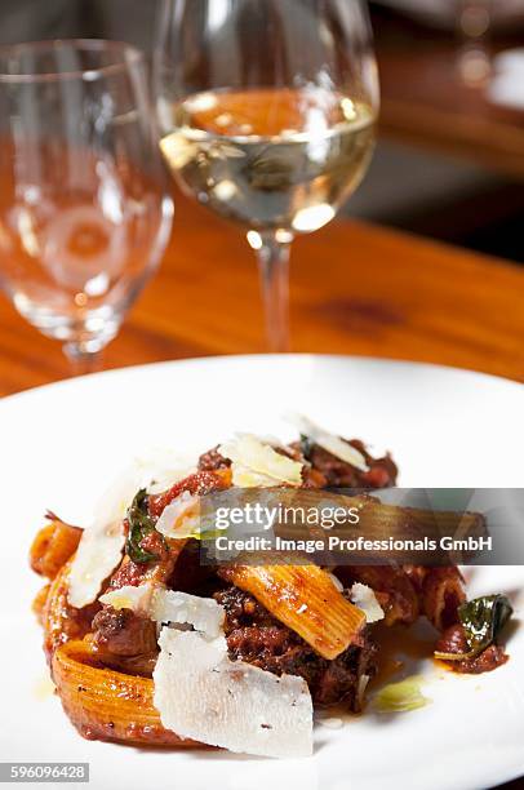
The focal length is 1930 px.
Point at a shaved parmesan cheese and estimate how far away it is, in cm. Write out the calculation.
Location: (229, 698)
Edges: (156, 662), (311, 740)
Apparent size = √((311 − 156)² + (740 − 662)²) = 174 px
Real size ≈ 4.7 cm
Distance from the camera = focal length × real size ÷ apparent size = 1930 × 4.7 ÷ 174 = 52.1 cm
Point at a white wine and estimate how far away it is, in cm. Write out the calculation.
Location: (271, 155)
Edges: (163, 150), (369, 158)
Apparent size = √((369 − 163)² + (158 − 150)²) = 206 px
Real size ≈ 7.8 cm
Distance from the camera = focal length × real size ÷ apparent size = 1930 × 7.8 ÷ 206 = 73.1 cm
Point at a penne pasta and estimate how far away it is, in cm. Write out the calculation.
Location: (107, 700)
Edges: (53, 658), (187, 746)
Apparent size = √((187 − 53)² + (746 − 658)²) = 160 px
Real size ≈ 4.5 cm
Distance from the camera = focal length × real size ÷ apparent size = 1930 × 4.5 ÷ 160 = 54.3 cm
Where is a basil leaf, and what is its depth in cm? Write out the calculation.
Location: (140, 528)
Edges: (140, 562), (141, 488)
Apparent size = √((141 − 140)² + (562 − 488)²) = 74 px
Real size ≈ 2.2 cm
Distance from the camera = focal length × real size ÷ apparent size = 1930 × 2.2 ÷ 74 = 57.4 cm
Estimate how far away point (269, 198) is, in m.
0.724
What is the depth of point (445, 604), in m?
0.583
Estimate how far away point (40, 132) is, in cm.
71.3
